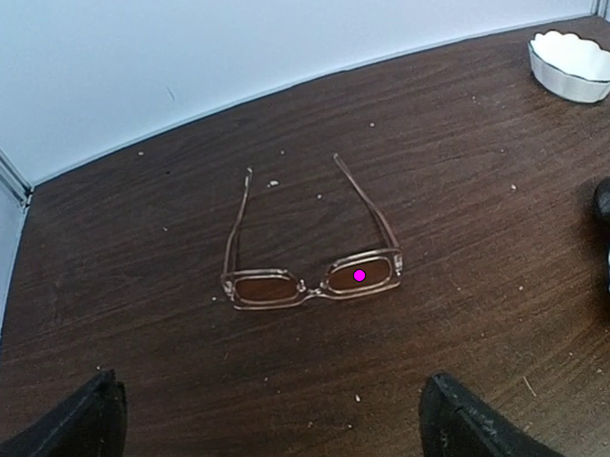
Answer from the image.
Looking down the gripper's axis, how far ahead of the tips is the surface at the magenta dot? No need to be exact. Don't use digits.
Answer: Seven inches.
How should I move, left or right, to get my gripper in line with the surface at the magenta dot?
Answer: Right.
